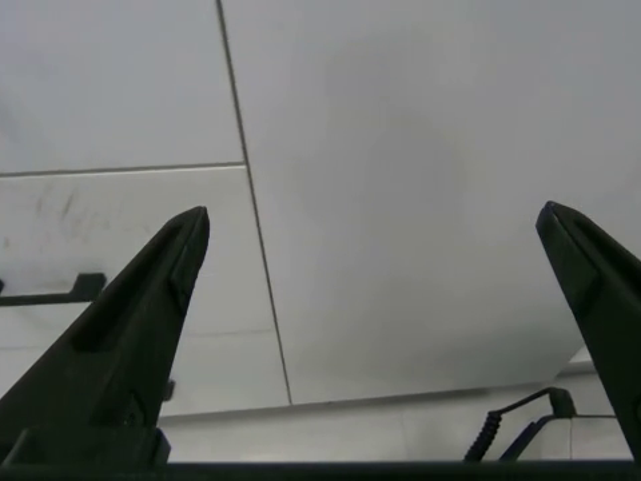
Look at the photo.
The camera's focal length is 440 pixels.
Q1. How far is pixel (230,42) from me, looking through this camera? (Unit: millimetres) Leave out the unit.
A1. 235

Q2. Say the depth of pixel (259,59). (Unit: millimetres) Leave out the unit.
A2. 242

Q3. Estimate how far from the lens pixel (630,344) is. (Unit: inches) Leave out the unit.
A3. 3.3

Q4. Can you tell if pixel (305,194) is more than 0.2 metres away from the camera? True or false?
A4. true

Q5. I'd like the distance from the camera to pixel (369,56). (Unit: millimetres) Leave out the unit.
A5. 244

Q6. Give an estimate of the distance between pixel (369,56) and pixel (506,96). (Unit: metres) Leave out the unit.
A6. 0.093

